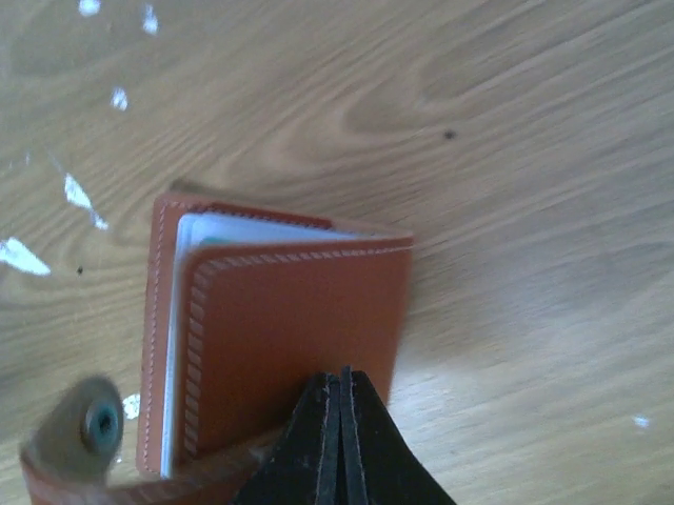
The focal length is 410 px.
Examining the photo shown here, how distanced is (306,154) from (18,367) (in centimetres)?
13.8

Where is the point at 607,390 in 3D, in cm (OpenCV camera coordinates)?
(8.4, 4.3, 12.7)

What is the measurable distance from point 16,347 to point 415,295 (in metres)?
0.15

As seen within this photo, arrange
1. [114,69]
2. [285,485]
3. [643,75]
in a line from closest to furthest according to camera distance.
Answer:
[285,485] < [643,75] < [114,69]

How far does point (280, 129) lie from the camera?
0.426 ft

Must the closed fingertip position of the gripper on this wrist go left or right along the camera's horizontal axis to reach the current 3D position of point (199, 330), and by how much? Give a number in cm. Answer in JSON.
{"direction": "left", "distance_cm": 2.5}

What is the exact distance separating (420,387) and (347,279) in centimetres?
5.6

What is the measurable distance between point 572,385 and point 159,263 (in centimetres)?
14.0

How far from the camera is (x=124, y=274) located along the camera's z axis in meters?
0.14

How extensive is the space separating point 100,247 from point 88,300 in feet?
0.07

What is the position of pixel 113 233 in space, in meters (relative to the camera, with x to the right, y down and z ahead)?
(-0.079, -0.007, 0.143)

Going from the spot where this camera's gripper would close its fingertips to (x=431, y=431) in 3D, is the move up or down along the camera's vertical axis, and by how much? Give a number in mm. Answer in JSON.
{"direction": "down", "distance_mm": 26}

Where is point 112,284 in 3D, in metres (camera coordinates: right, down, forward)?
(-0.081, 0.011, 0.146)

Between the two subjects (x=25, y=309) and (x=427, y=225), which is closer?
(x=427, y=225)

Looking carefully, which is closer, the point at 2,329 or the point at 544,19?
the point at 544,19

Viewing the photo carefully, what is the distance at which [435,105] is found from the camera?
0.402ft

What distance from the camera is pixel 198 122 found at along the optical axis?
0.13 metres

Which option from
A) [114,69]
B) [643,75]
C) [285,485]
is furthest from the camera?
[114,69]

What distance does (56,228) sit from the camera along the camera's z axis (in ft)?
0.48

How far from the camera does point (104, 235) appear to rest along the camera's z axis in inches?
5.65

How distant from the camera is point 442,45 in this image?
12.0 centimetres

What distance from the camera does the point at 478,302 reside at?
0.13 m

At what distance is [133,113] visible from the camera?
0.446ft

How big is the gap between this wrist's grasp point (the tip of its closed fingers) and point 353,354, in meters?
0.01

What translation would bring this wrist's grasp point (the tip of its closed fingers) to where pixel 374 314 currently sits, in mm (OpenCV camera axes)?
(9, -16, 19)

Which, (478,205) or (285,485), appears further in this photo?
(478,205)

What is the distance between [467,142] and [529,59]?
0.03 m
